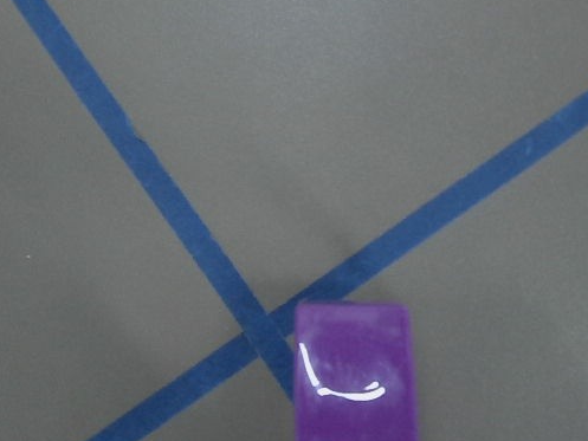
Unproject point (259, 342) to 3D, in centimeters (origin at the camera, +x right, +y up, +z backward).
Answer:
(-1.1, -4.0, -18.3)

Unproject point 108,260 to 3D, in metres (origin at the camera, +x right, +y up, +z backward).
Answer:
(-0.063, -0.014, -0.189)

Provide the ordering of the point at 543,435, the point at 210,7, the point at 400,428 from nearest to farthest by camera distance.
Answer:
the point at 400,428 < the point at 543,435 < the point at 210,7

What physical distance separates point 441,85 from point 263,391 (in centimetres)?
11.9

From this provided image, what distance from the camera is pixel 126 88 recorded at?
0.638ft

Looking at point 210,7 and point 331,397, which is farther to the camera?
point 210,7

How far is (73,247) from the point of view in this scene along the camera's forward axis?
0.190 m

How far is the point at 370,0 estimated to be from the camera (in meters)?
0.191

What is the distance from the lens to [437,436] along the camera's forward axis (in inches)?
6.91

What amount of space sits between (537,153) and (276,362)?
11.2 cm

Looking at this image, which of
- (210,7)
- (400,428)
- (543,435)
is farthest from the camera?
(210,7)

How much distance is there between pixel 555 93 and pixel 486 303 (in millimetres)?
75

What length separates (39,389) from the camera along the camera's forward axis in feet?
0.613

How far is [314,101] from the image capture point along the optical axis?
18.9 centimetres

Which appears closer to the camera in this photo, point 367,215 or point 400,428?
point 400,428

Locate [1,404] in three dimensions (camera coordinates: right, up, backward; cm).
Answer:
(-9.8, -6.2, -18.7)

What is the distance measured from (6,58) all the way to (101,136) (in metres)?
0.045

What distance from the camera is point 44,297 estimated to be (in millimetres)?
190

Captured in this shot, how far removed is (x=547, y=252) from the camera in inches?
7.03

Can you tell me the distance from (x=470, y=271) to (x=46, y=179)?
5.81 inches

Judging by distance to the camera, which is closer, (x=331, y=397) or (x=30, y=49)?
(x=331, y=397)

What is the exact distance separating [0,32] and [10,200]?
6.1cm

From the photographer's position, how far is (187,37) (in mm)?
195
